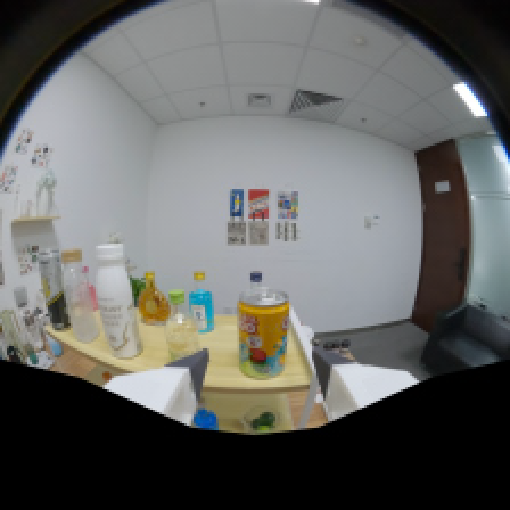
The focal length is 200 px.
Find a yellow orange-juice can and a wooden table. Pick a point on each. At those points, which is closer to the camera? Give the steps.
Yellow orange-juice can: pixel (262, 333), depth ≈ 18.3 cm
Wooden table: pixel (228, 372), depth ≈ 20.5 cm
Compare the depths: 18.3 < 20.5
Closer to the camera: yellow orange-juice can
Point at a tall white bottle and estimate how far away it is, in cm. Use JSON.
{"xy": [114, 301], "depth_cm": 18.6}
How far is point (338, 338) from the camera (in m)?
2.112
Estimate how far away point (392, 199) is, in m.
1.966
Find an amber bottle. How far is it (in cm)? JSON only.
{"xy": [151, 299], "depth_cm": 30.1}
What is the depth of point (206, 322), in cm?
29.5
